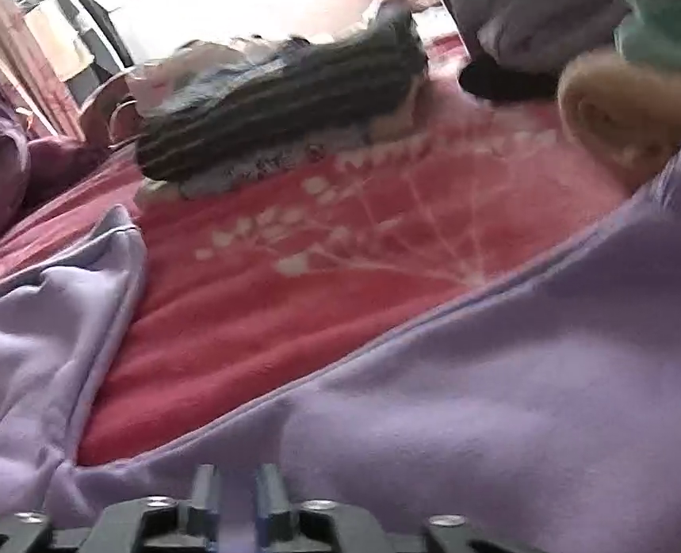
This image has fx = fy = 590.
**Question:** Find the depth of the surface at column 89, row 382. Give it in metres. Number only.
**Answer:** 0.232

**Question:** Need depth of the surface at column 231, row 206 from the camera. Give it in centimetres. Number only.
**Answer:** 35.4

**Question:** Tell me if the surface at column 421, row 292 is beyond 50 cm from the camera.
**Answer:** No

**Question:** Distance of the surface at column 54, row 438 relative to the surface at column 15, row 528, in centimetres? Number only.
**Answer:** 15.0

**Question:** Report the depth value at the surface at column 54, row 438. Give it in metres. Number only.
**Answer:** 0.205

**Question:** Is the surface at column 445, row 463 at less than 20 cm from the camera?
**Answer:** Yes

